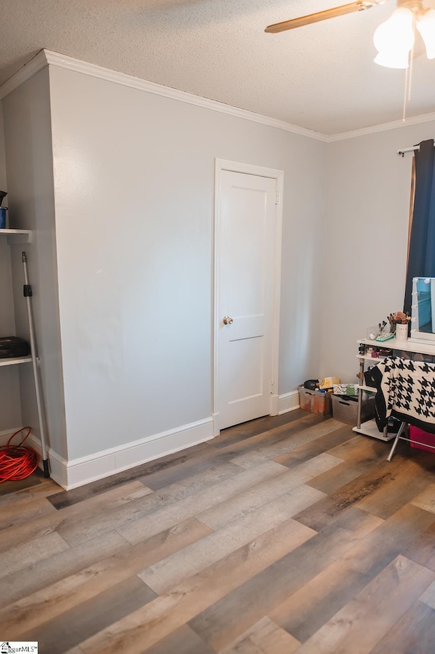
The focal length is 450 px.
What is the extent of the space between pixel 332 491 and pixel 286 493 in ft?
0.96

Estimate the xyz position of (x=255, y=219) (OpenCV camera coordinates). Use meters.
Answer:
(0.32, -0.90, 3.78)

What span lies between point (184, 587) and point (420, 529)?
132 cm

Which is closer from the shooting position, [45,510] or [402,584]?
[402,584]

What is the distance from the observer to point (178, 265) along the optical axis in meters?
3.24

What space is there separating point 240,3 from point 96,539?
267cm

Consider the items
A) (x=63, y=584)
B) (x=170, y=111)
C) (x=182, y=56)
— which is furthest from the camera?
(x=170, y=111)

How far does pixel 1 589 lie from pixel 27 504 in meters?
0.70

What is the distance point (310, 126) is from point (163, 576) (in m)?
3.61

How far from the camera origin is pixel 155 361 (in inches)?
126

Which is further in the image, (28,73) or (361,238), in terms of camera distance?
(361,238)

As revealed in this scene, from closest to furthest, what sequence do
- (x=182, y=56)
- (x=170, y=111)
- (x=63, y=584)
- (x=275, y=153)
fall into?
1. (x=63, y=584)
2. (x=182, y=56)
3. (x=170, y=111)
4. (x=275, y=153)

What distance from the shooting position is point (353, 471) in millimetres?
3102

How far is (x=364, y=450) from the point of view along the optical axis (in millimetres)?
3439

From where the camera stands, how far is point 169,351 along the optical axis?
327cm

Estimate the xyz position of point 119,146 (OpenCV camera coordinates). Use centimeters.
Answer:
(-62, -114, 285)

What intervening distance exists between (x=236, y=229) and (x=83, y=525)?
239 centimetres

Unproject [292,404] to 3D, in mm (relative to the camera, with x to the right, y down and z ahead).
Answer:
(729, 756, 4355)

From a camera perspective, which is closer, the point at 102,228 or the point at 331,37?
the point at 331,37

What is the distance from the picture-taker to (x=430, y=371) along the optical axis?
2758 mm

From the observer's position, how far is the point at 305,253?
4281 millimetres

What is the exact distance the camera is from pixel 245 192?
3.65 m

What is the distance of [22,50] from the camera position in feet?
8.08
